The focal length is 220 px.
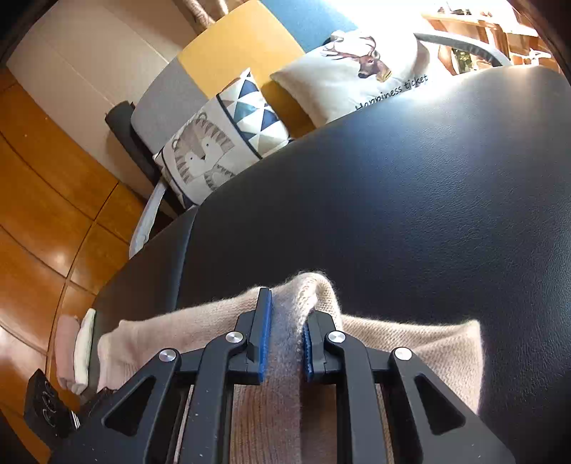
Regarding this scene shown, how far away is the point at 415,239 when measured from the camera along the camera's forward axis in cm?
12.7

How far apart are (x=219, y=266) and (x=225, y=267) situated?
0.040ft

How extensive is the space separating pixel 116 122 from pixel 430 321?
1271mm

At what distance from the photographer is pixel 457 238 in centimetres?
10.8

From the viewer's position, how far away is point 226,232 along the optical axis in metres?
0.264

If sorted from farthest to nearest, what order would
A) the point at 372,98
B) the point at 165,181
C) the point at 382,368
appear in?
the point at 165,181 → the point at 372,98 → the point at 382,368

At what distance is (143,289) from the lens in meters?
0.345

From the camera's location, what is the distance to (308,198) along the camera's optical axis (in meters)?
0.209

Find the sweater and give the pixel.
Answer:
(410, 342)

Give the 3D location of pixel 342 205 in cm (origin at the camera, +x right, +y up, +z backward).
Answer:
(5.1, 2.8, -18.0)

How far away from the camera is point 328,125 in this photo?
262 mm

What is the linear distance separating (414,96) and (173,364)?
1.086ft

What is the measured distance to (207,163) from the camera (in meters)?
0.697

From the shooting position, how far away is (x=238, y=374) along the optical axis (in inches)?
2.67

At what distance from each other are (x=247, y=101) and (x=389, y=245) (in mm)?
653

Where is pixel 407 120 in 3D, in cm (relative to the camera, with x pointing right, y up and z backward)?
(13.5, 12.6, -18.3)

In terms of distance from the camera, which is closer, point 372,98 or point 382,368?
point 382,368

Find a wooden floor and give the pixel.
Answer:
(43, 199)

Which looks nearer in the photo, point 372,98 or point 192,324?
point 192,324
